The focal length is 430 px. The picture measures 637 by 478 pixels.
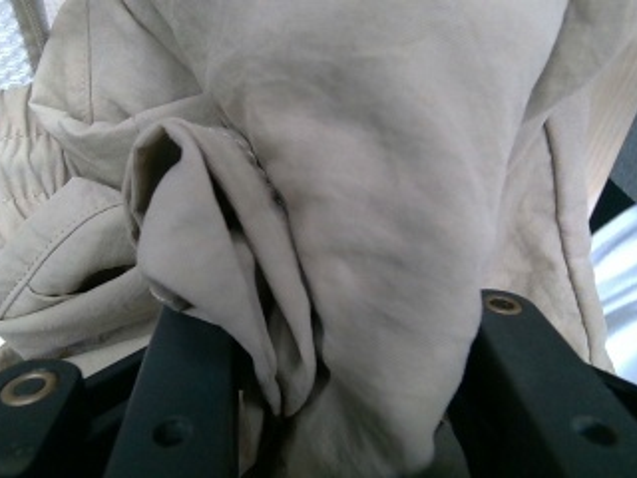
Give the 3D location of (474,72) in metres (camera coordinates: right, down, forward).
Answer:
(0.024, -0.026, 0.068)

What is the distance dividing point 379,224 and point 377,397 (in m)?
0.026

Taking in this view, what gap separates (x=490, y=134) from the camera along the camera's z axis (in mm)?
69

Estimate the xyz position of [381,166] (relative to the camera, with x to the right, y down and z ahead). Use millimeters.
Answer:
(9, -11, 66)

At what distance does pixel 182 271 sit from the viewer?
0.070m

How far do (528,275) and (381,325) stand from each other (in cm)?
11.7

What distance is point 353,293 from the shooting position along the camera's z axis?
6.6 centimetres

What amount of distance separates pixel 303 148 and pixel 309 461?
5.3 centimetres

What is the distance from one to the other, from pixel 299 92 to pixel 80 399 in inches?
2.32

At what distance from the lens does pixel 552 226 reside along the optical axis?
0.518 ft

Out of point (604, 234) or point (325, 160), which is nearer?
point (325, 160)

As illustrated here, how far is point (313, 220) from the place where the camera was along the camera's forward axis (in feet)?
0.225

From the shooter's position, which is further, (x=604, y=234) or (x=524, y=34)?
(x=604, y=234)

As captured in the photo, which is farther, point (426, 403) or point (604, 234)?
point (604, 234)

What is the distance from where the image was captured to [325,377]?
7.3cm

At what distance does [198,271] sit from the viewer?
0.070 m

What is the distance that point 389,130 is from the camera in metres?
0.066

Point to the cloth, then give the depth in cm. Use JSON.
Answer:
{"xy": [345, 200], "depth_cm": 6.7}
